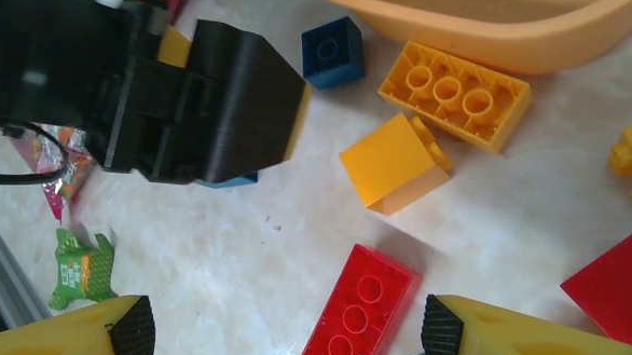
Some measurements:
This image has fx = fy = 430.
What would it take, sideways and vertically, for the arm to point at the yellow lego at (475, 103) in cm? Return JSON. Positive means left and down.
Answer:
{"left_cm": -8.8, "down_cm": -0.9}
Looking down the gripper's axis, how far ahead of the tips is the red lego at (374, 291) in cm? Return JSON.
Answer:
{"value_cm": 8.2}
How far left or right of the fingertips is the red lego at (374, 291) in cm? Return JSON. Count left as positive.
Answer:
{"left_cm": -4.1}
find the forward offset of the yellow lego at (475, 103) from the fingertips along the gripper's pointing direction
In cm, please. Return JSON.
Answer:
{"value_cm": 12.1}
